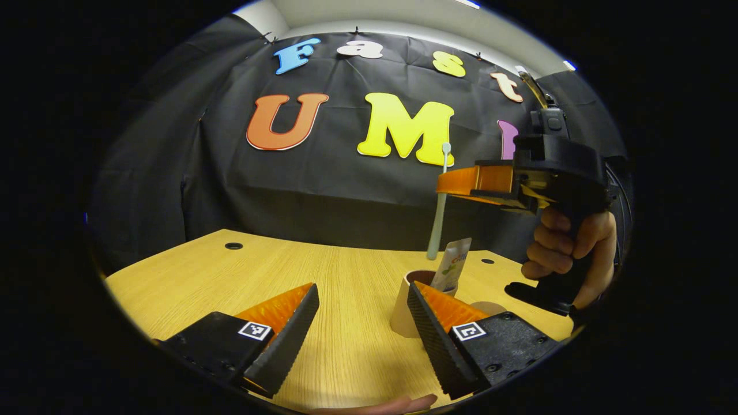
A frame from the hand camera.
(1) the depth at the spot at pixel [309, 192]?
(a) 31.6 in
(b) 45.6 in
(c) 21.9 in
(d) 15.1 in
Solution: c
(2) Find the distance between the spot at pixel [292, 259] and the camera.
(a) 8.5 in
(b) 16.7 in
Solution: b
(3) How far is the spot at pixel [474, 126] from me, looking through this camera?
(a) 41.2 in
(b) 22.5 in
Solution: b
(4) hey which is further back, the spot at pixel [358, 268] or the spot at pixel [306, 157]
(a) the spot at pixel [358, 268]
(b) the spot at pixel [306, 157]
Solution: b
